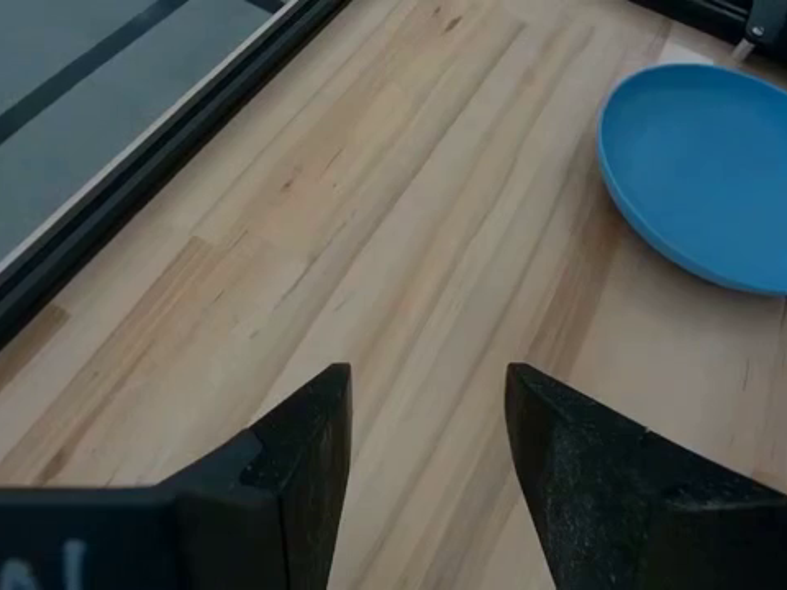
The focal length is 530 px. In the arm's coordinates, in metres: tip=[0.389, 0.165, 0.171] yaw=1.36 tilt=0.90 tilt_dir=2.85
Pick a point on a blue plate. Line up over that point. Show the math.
Blue plate: at (740, 181)
Spot straight below the gripper: (377, 527)
Offset right in the picture ≈ 0.258 m
Offset up in the picture ≈ 0.229 m
Picture right, in the arm's axes = (cos(yaw), sin(yaw)) = (cos(1.36), sin(1.36)) = (0.209, 0.978)
Picture up, in the arm's axes = (-sin(yaw), cos(yaw)) = (-0.978, 0.209)
Move = offset right × picture right + offset up × picture up = 0.258 × (0.209, 0.978) + 0.229 × (-0.978, 0.209) = (-0.170, 0.300) m
Target = tip + move = (0.389, 0.165) + (-0.170, 0.300) = (0.219, 0.465) m
Distance to move = √((-0.170)² + 0.300²) = 0.345 m
Lined up before moving (within 0.02 m)? 0.345 ≥ 0.02, so no
